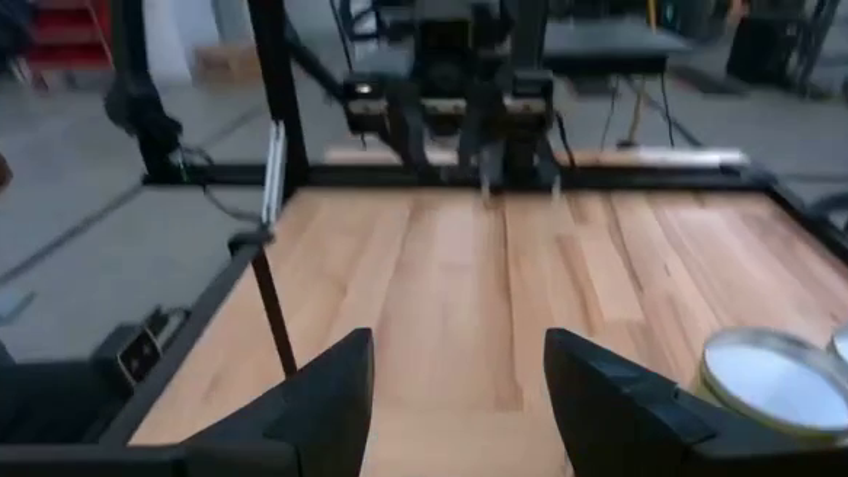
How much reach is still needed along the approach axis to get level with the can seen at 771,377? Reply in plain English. The gripper's remaining advance to be level with the can seen at 771,377 is 10.0 centimetres.
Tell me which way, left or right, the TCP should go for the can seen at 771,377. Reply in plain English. For alignment with the can seen at 771,377, the direction of travel is right.
